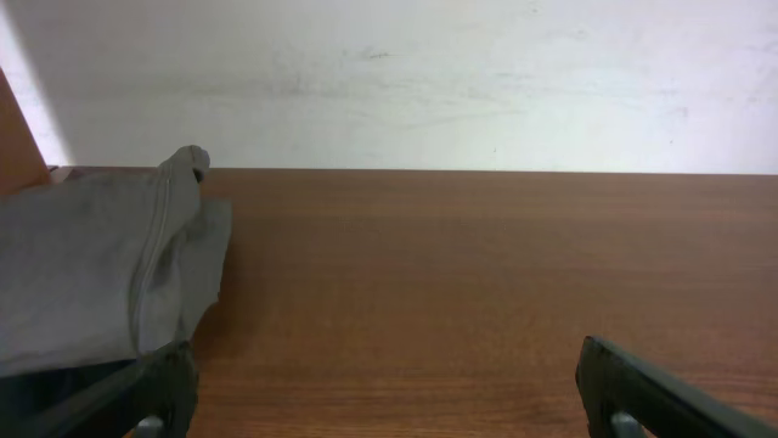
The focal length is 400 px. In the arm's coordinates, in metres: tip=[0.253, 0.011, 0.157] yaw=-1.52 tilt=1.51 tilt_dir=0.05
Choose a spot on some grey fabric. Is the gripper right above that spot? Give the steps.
Grey fabric: pixel (114, 239)
Spot straight below the gripper: below the picture
Error right in the picture ≈ -0.209 m
Error up in the picture ≈ 0.184 m
Picture right, in the arm's axes = (cos(yaw), sin(yaw)) = (cos(-1.52), sin(-1.52)) = (0.051, -0.999)
Picture up, in the arm's axes = (-sin(yaw), cos(yaw)) = (0.999, 0.051)
Move = error right × picture right + error up × picture up = -0.209 × (0.051, -0.999) + 0.184 × (0.999, 0.051) = (0.173, 0.218) m
Target = tip + move = (0.253, 0.011) + (0.173, 0.218) = (0.426, 0.229) m
Distance to move = √(0.173² + 0.218²) = 0.278 m
Lined up (within 0.02 m)? 0.278 ≥ 0.02, so no
